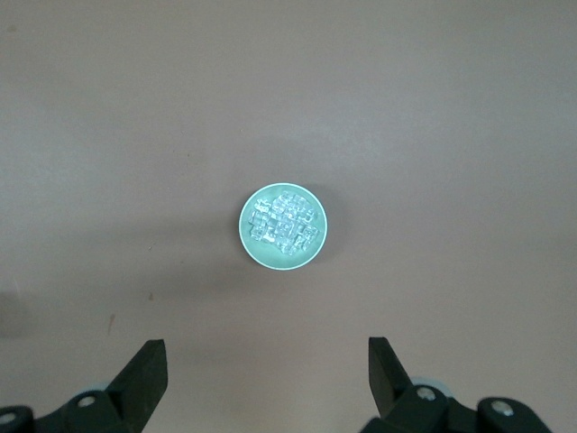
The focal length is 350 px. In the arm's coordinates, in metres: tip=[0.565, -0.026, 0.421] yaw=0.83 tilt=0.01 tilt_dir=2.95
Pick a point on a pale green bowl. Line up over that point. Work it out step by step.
Pale green bowl: pixel (267, 254)
Where the gripper would land: (283, 229)
Offset right in the picture ≈ -0.026 m
Offset up in the picture ≈ -0.040 m
Picture right, in the arm's axes = (cos(yaw), sin(yaw)) = (cos(0.83), sin(0.83)) = (0.675, 0.738)
Picture up, in the arm's axes = (-sin(yaw), cos(yaw)) = (-0.738, 0.675)
Move = offset right · picture right + offset up · picture up = -0.026 · (0.675, 0.738) + (-0.040) · (-0.738, 0.675) = (0.012, -0.046) m
Target = tip + move = (0.565, -0.026) + (0.012, -0.046) = (0.577, -0.072) m
Distance to move = √(0.012² + (-0.046)²) = 0.048 m
Lined up before the move (within 0.02 m)? 0.048 ≥ 0.02, so no
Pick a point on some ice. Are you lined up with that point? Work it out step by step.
Ice: pixel (281, 221)
Where the gripper would land: (283, 229)
Offset right in the picture ≈ -0.002 m
Offset up in the picture ≈ 0.013 m
Picture right, in the arm's axes = (cos(yaw), sin(yaw)) = (cos(0.83), sin(0.83)) = (0.675, 0.738)
Picture up, in the arm's axes = (-sin(yaw), cos(yaw)) = (-0.738, 0.675)
Move = offset right · picture right + offset up · picture up = -0.002 · (0.675, 0.738) + 0.013 · (-0.738, 0.675) = (-0.011, 0.007) m
Target = tip + move = (0.565, -0.026) + (-0.011, 0.007) = (0.554, -0.019) m
Distance to move = √((-0.011)² + 0.007²) = 0.013 m
Lined up (within 0.02 m)? 0.013 < 0.02, so yes
